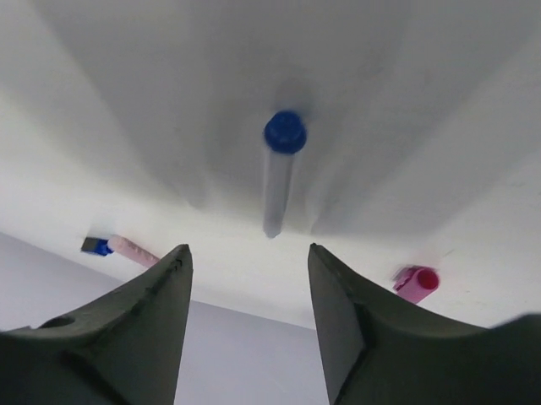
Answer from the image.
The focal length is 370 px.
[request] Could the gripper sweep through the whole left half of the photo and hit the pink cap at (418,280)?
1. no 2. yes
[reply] 1.
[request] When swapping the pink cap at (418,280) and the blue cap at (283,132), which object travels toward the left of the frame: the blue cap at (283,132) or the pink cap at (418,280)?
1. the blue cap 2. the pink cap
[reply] 2.
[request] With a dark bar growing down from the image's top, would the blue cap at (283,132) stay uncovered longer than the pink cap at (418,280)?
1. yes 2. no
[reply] 2.
